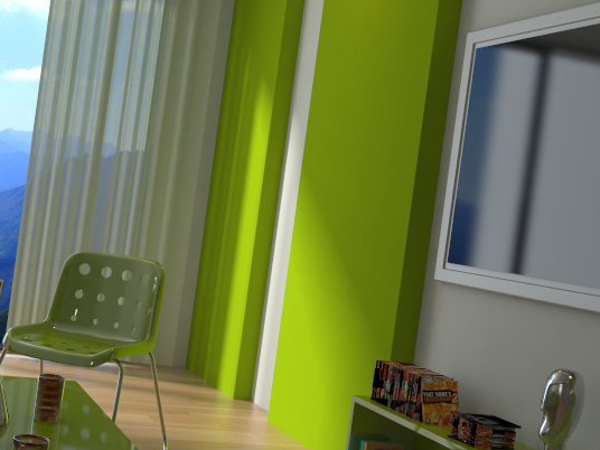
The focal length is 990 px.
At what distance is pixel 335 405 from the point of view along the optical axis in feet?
13.9

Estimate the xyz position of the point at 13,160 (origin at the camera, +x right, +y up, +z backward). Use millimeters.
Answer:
(-3393, 765, -11534)

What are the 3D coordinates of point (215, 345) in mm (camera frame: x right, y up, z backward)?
(-487, -693, -5699)

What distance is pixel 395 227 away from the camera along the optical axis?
3.96 meters

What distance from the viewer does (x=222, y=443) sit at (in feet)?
14.0

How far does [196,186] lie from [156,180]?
33 centimetres

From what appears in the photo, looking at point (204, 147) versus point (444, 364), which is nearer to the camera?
point (444, 364)

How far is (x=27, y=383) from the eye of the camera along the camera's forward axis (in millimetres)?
3168

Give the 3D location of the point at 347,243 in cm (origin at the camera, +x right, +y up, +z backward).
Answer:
(20, -8, -433)

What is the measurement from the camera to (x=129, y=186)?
5.84 meters

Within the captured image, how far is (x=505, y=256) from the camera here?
341cm

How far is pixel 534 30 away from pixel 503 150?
1.36ft

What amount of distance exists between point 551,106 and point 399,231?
0.87m

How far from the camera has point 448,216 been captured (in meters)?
3.76

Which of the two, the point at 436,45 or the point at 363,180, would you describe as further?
the point at 363,180

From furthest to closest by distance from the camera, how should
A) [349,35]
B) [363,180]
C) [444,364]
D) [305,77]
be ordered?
1. [305,77]
2. [349,35]
3. [363,180]
4. [444,364]

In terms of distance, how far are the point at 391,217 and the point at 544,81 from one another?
92cm

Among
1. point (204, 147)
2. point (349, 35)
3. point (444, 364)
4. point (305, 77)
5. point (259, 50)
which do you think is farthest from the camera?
point (204, 147)

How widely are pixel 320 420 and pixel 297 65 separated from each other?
1988mm

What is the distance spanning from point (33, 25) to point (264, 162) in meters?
7.16

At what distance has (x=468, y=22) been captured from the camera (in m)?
3.86

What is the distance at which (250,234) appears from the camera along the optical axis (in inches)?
213
